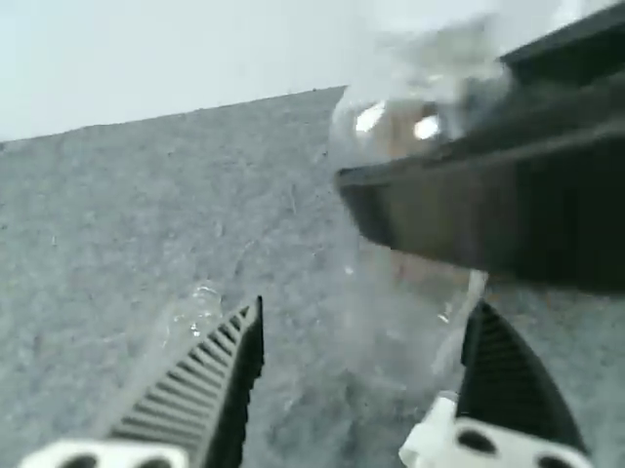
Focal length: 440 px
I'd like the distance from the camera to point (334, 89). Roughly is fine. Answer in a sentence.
Point (334, 89) is at a depth of 0.55 m.

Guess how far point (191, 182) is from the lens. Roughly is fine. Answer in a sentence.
The camera sees point (191, 182) at a depth of 0.43 m.

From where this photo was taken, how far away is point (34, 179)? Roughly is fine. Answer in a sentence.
Measured from the camera, point (34, 179) is 0.44 m away.

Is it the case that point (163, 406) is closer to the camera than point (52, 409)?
Yes

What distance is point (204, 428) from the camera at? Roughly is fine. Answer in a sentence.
Point (204, 428) lies at roughly 0.08 m from the camera.

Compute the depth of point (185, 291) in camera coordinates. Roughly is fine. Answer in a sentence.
Along the camera's viewing axis, point (185, 291) is 0.33 m out.

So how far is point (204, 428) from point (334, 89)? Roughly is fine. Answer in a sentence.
Point (334, 89) lies at a distance from point (204, 428) of about 0.52 m.

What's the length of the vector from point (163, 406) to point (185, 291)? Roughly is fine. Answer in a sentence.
A straight line from point (163, 406) to point (185, 291) would be 0.26 m long.

